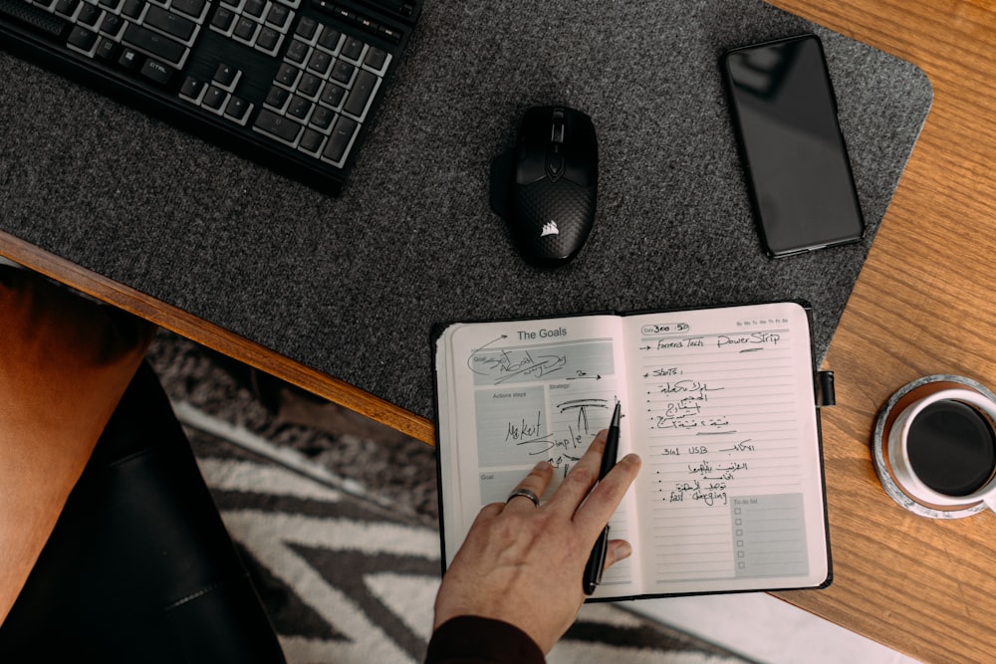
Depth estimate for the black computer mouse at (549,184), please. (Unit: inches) The depth is 24.5 inches.
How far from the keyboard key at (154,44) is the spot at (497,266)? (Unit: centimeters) ~29.8 centimeters
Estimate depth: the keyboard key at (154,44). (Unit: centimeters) Around 62.4 centimeters.
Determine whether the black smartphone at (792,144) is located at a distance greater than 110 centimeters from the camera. No.
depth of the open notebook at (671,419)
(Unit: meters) Approximately 0.640 meters.
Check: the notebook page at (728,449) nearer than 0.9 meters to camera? Yes.
